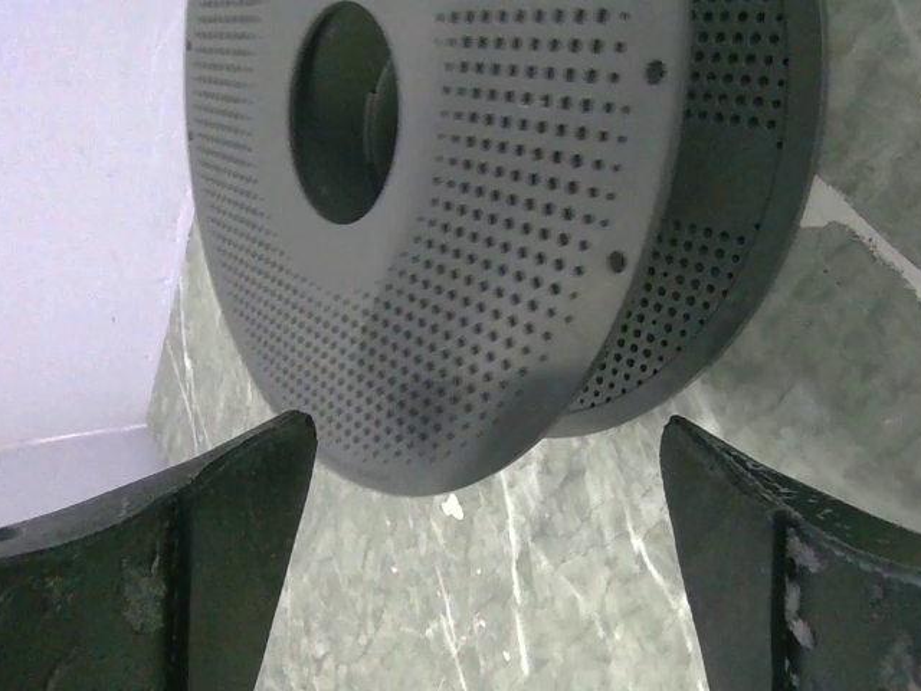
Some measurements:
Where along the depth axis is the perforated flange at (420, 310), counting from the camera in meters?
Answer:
0.144
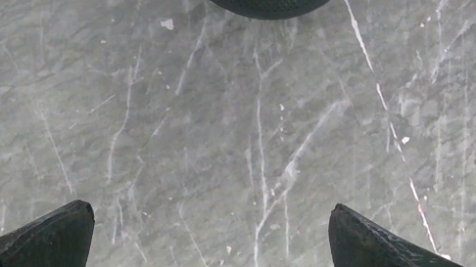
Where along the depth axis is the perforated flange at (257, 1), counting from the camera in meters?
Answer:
0.391
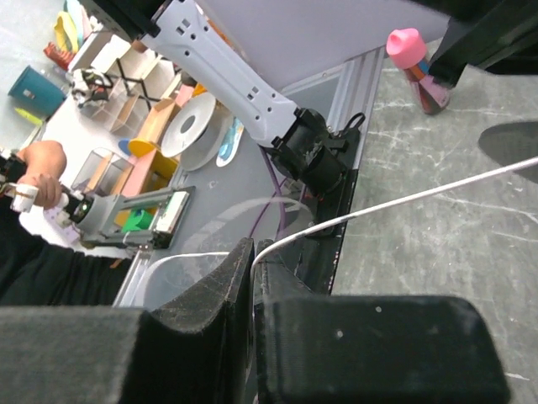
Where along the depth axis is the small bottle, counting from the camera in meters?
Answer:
0.452
